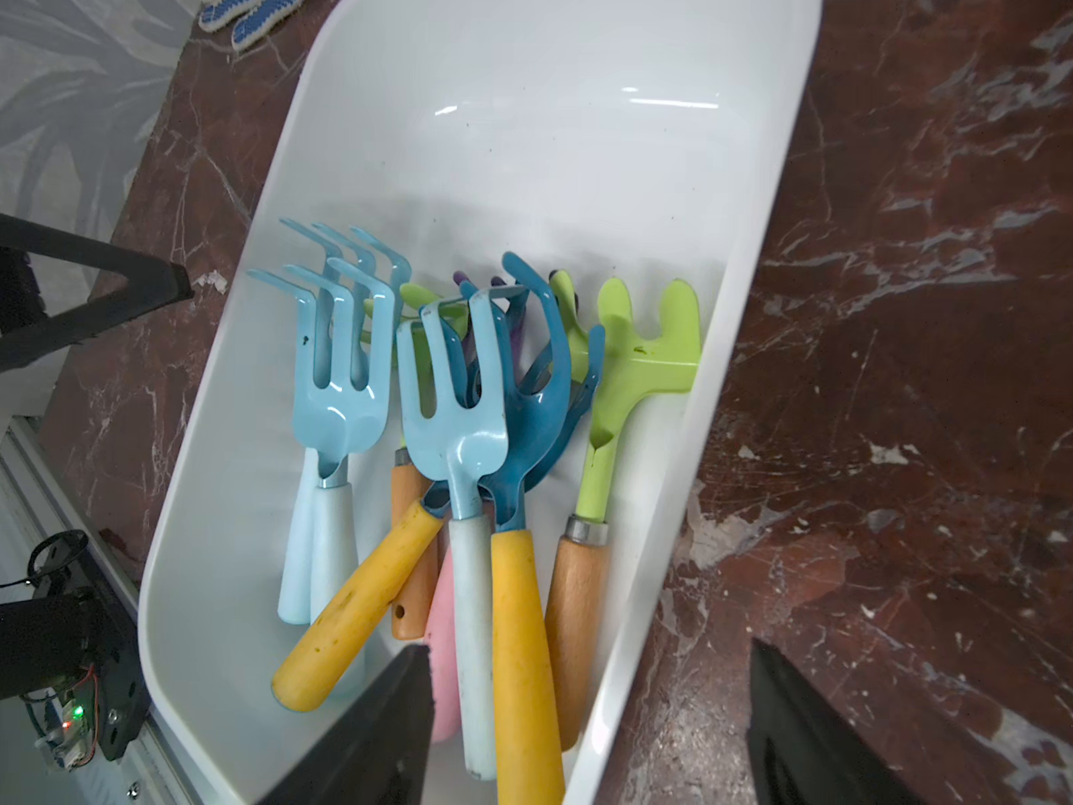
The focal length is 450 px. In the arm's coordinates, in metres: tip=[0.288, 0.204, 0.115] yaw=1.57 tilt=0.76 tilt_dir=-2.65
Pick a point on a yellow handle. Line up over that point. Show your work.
Yellow handle: pixel (328, 647)
Spot straight below the gripper: (691, 580)
Gap right in the picture ≈ -0.145 m
Gap up in the picture ≈ -0.028 m
Picture right, in the arm's axes = (cos(yaw), sin(yaw)) = (cos(1.57), sin(1.57)) = (0.001, 1.000)
Picture up, in the arm's axes = (-sin(yaw), cos(yaw)) = (-1.000, 0.001)
Move = gap right · picture right + gap up · picture up = -0.145 · (0.001, 1.000) + (-0.028) · (-1.000, 0.001) = (0.028, -0.145) m
New position = tip + move = (0.288, 0.204) + (0.028, -0.145) = (0.316, 0.059) m
Distance to move = √(0.028² + (-0.145)²) = 0.148 m
Already lined up (within 0.02 m)? 0.148 ≥ 0.02, so no
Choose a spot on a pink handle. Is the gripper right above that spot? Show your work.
Pink handle: pixel (440, 627)
Spot straight below the gripper: (691, 580)
Gap right in the picture ≈ -0.110 m
Gap up in the picture ≈ -0.023 m
Picture right, in the arm's axes = (cos(yaw), sin(yaw)) = (cos(1.57), sin(1.57)) = (0.001, 1.000)
Picture up, in the arm's axes = (-sin(yaw), cos(yaw)) = (-1.000, 0.001)
Move = gap right · picture right + gap up · picture up = -0.110 · (0.001, 1.000) + (-0.023) · (-1.000, 0.001) = (0.023, -0.110) m
New position = tip + move = (0.288, 0.204) + (0.023, -0.110) = (0.311, 0.094) m
Distance to move = √(0.023² + (-0.110)²) = 0.112 m
Lined up (within 0.02 m)? 0.112 ≥ 0.02, so no
